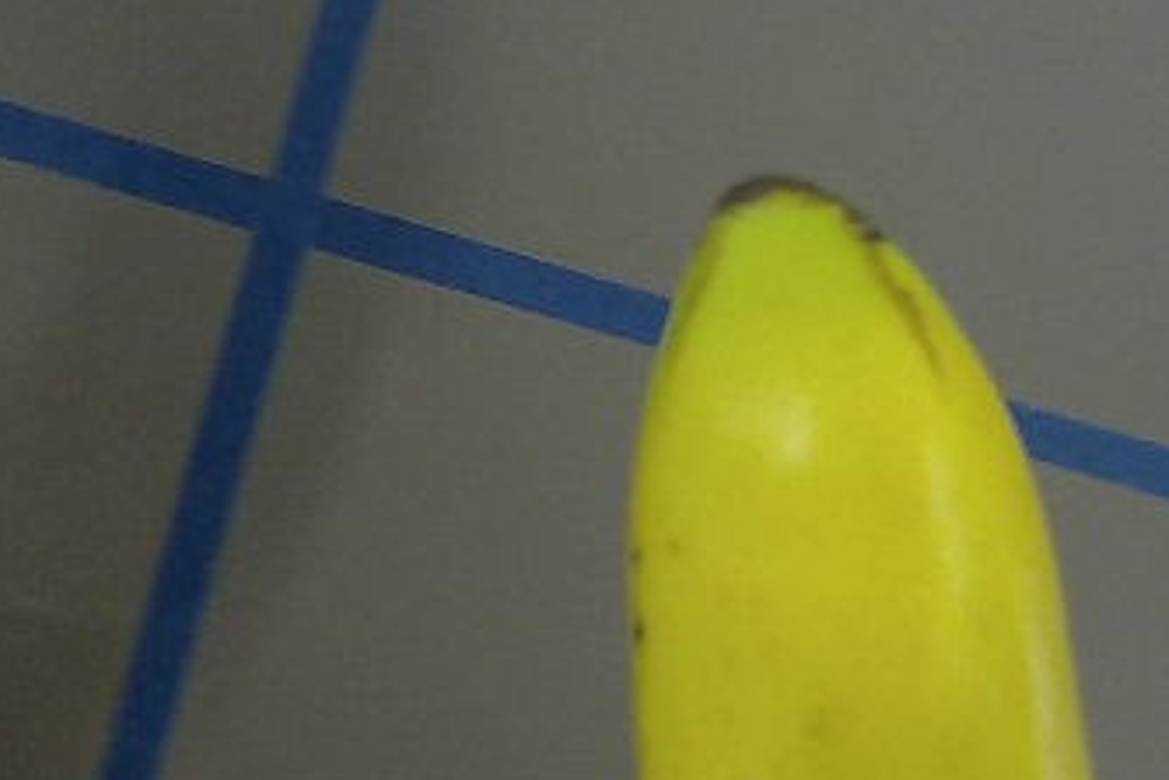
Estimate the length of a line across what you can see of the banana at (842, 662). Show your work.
Real size ~ 3.8 cm
Edge pixels: (636, 676), (1069, 647)
Size in pixels = sqrt((1069 - 636)**2 + (676 - 647)**2) = 434 px
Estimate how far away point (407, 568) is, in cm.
30.5
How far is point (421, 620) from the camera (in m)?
0.305
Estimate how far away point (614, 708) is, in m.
0.310
